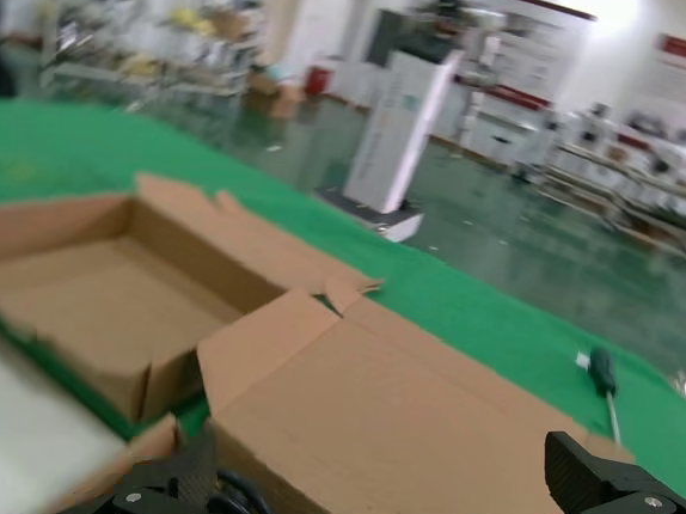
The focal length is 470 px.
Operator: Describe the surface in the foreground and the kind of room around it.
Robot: The foreground is a table with a green covering, in a large workshop or lab with a shiny green floor.
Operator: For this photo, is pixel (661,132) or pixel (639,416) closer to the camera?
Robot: pixel (639,416)
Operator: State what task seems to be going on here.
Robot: A robot gripper seems to be handling or working around open cardboard boxes on a table.
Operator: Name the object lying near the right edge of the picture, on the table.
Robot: a screwdriver with a dark handle
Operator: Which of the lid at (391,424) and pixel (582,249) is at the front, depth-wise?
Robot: the lid at (391,424)
